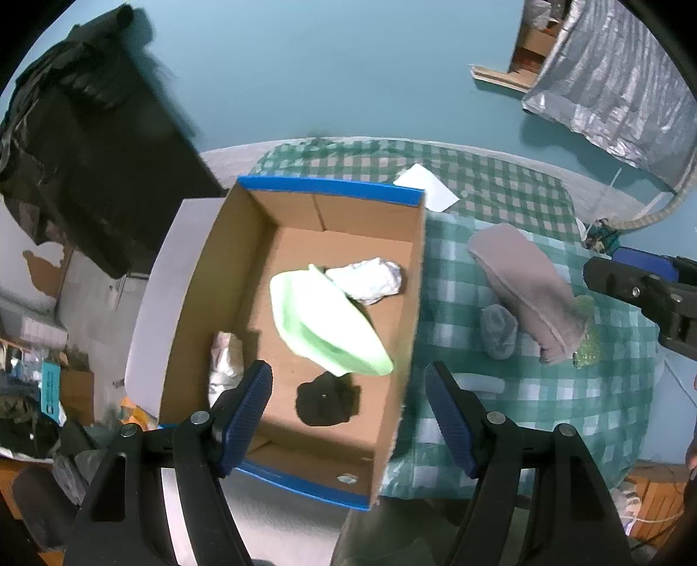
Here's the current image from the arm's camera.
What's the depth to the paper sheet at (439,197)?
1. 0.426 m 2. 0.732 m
2.
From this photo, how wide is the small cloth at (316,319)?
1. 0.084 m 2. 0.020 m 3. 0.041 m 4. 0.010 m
1.
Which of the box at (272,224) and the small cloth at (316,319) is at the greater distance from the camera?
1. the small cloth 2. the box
2.
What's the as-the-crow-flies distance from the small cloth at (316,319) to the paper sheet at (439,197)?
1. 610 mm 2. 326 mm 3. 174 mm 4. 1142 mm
1.
